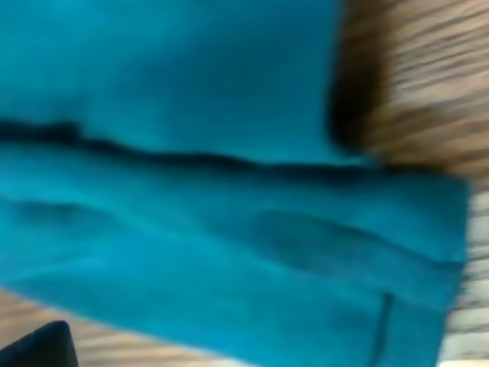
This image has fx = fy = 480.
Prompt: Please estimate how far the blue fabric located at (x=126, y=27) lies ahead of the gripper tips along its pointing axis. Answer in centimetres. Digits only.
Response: 3.4

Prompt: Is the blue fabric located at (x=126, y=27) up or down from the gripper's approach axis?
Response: up

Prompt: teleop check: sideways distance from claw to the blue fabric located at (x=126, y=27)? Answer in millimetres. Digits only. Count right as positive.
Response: -38

